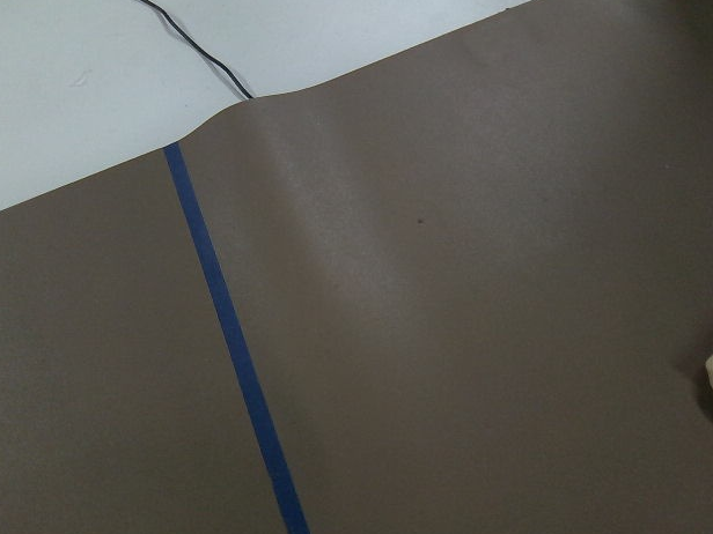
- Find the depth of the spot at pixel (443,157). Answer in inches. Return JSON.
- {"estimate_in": 12.6}
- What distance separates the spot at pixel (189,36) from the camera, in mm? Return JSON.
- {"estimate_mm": 515}
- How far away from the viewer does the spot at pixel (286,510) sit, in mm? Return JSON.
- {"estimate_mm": 259}
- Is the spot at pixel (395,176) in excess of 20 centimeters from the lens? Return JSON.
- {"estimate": true}
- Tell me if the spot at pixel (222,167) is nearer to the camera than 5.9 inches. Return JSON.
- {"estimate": false}
